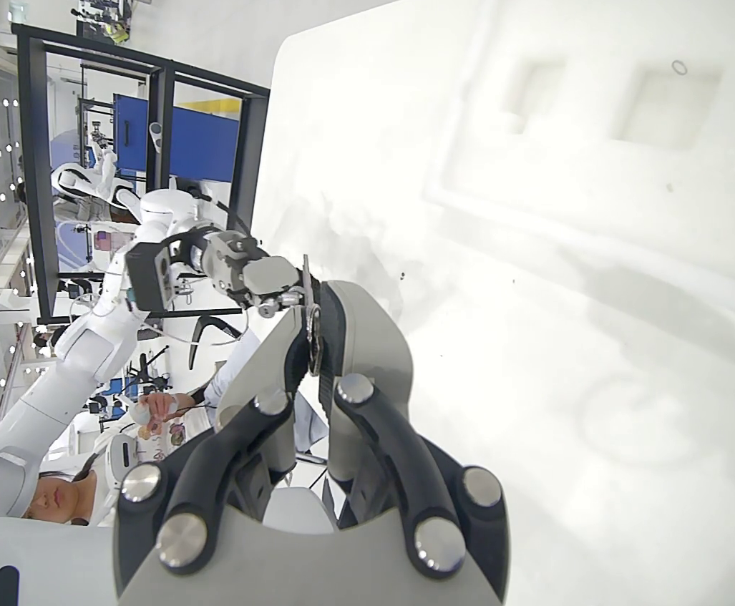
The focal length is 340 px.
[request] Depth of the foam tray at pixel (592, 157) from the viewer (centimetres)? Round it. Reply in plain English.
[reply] The distance between the lens and the foam tray at pixel (592, 157) is 25 centimetres.
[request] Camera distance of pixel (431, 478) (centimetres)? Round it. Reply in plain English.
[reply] The z-distance from the camera to pixel (431, 478) is 7 centimetres.
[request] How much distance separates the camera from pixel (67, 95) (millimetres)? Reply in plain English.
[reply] Seen from the camera, pixel (67, 95) lies at a depth of 3504 millimetres.
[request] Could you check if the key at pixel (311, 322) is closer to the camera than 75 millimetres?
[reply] no
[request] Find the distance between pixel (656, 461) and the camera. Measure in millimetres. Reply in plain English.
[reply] Along the camera's viewing axis, pixel (656, 461) is 252 millimetres out.
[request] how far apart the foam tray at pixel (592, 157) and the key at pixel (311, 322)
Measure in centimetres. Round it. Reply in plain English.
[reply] Measured in 3D, the distance from the foam tray at pixel (592, 157) to the key at pixel (311, 322) is 24 centimetres.
